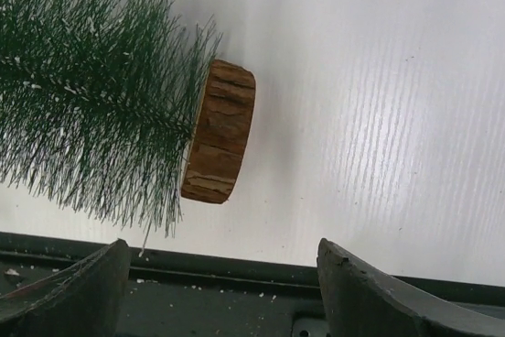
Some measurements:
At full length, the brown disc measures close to seven centimetres.
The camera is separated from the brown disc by seventeen centimetres.
